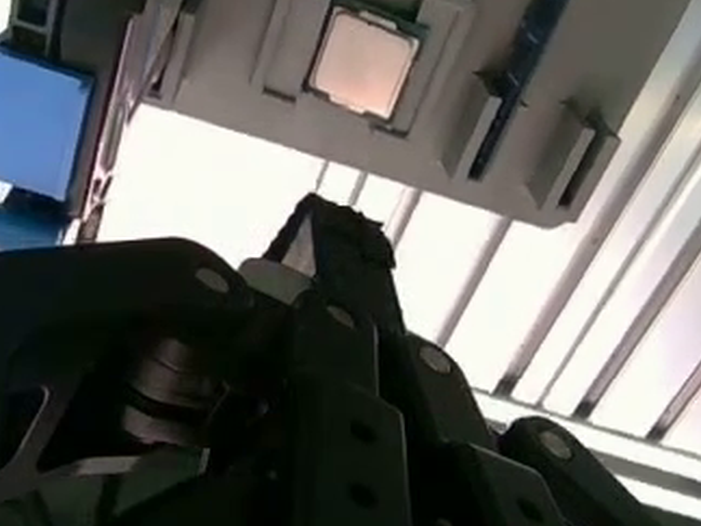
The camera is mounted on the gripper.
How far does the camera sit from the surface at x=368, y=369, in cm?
I'd say 11.4cm.
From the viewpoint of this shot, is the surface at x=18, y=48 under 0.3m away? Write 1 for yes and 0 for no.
1
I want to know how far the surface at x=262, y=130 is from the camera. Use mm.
It's roughly 327mm from the lens.
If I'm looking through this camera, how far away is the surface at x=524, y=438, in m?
Depth: 0.121m.
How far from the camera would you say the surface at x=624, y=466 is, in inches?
I'd estimate 16.9in.
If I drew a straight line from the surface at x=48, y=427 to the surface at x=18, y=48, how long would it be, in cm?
About 9.3cm apart.
